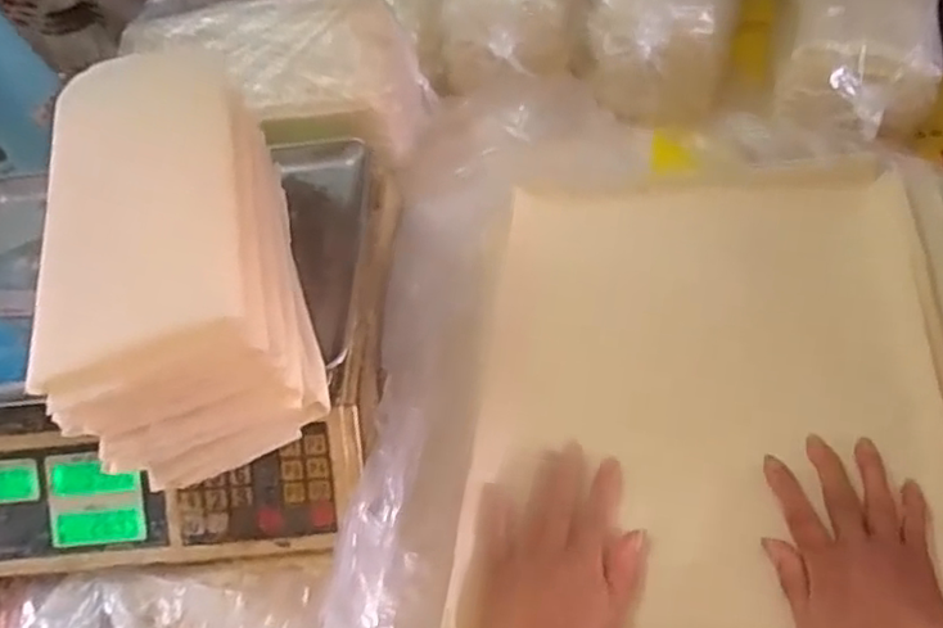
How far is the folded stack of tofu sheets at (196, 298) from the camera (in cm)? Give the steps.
Edges: (175, 49), (175, 488)
True size ≈ 28.2 cm
Size in pixels = 488 - 49 = 439 px
Focal length ≈ 760 px
Depth = focal length × true size / size in pixels = 760 × 28.2 / 439 = 48.8 cm
